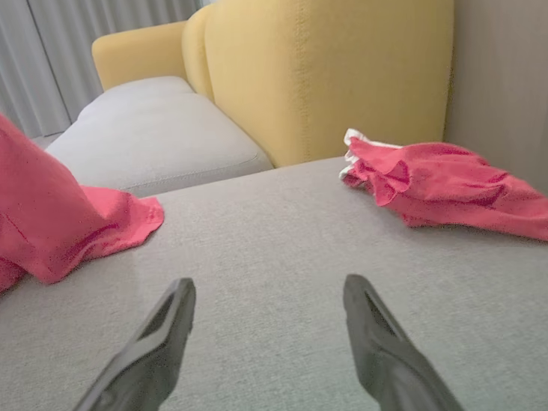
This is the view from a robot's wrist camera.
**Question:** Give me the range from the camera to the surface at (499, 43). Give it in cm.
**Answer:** 61.7 cm

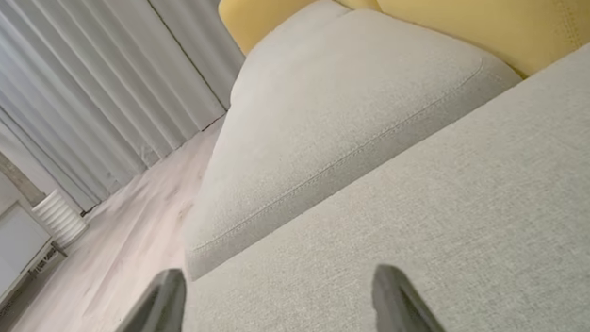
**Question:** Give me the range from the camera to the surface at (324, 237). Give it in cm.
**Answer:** 39.4 cm

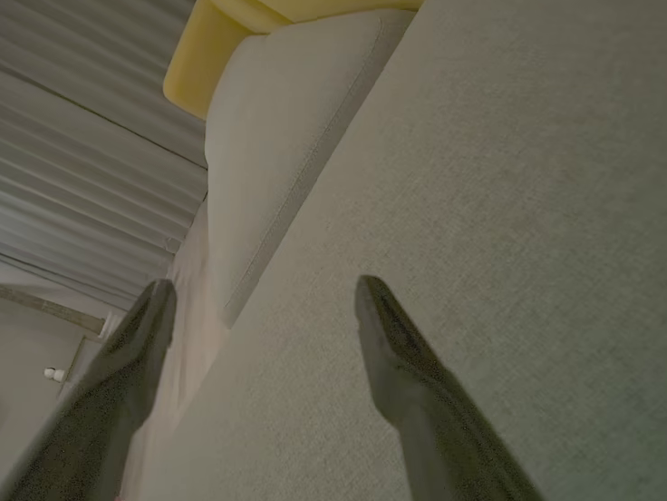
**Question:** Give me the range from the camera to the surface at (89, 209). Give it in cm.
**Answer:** 369.4 cm

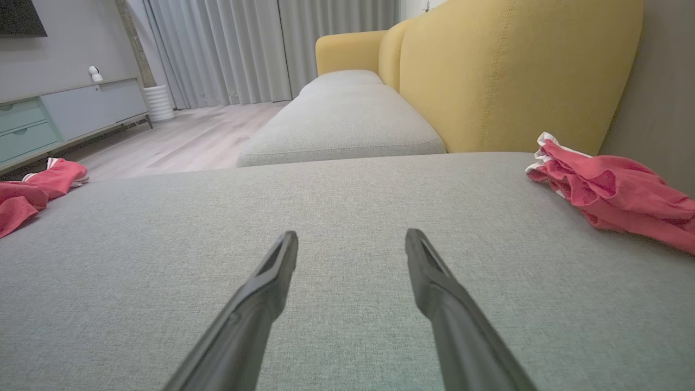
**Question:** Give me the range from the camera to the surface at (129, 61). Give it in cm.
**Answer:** 288.3 cm

